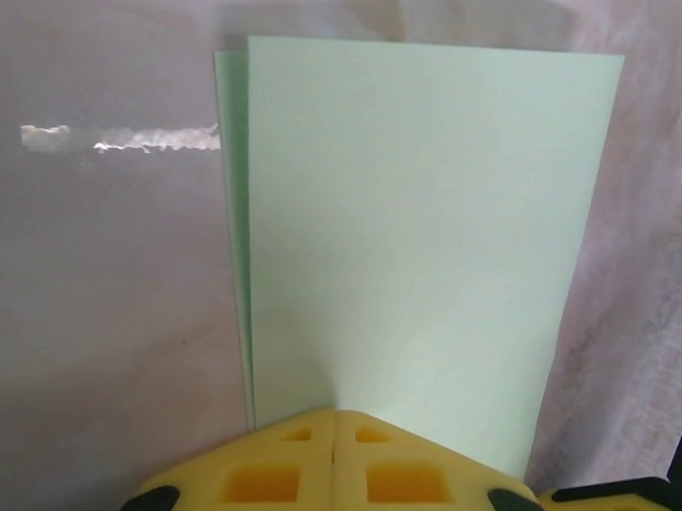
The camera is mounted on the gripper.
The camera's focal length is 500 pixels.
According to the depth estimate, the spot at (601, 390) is 0.176 m from the camera.
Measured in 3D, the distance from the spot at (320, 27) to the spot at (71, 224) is 0.035 m.
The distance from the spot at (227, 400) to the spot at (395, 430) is 0.031 m.
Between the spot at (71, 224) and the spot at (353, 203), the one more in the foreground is the spot at (71, 224).
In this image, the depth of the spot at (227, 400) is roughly 0.063 m.
